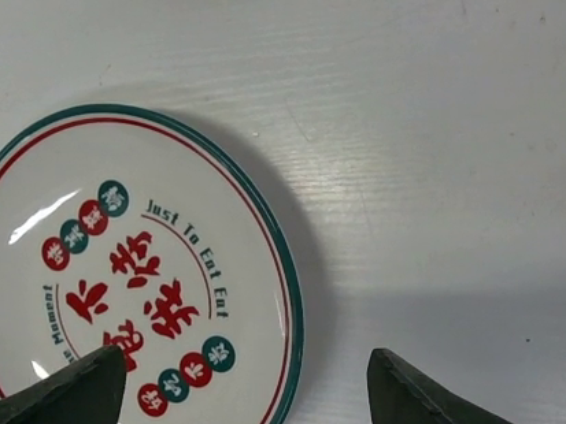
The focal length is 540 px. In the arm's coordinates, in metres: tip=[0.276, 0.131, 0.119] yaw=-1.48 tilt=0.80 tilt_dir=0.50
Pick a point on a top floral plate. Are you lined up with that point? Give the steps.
Top floral plate: at (117, 230)
Spot straight below the gripper: (339, 301)
Gap right in the picture ≈ -0.112 m
Gap up in the picture ≈ 0.031 m
Picture right, in the arm's axes = (cos(yaw), sin(yaw)) = (cos(-1.48), sin(-1.48)) = (0.091, -0.996)
Picture up, in the arm's axes = (-sin(yaw), cos(yaw)) = (0.996, 0.091)
Move = gap right × picture right + gap up × picture up = -0.112 × (0.091, -0.996) + 0.031 × (0.996, 0.091) = (0.021, 0.114) m
New position = tip + move = (0.276, 0.131) + (0.021, 0.114) = (0.297, 0.245) m
Distance to move = √(0.021² + 0.114²) = 0.116 m
Lined up (within 0.02 m)? 0.116 ≥ 0.02, so no
